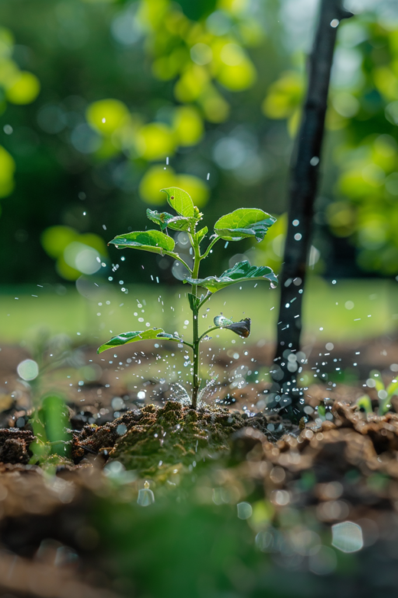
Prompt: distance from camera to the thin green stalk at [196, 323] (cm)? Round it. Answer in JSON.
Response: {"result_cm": 53}

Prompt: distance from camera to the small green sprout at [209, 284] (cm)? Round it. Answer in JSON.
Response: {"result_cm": 49}

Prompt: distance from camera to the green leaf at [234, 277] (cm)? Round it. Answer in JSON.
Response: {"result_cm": 50}

